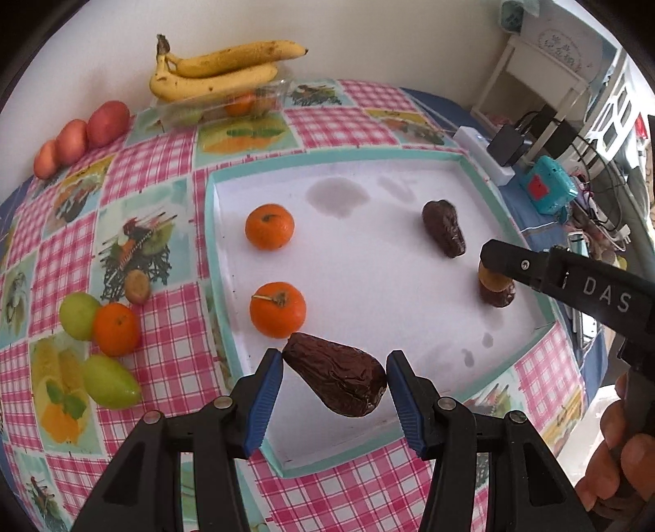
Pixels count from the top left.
Determine whether the tangerine seen at x=278, y=307 is narrower than 0.76 inches. Reply YES or NO.
Answer: NO
The tray seen at x=378, y=287 and the tangerine seen at x=278, y=307: which is further from the camera?
Answer: the tray
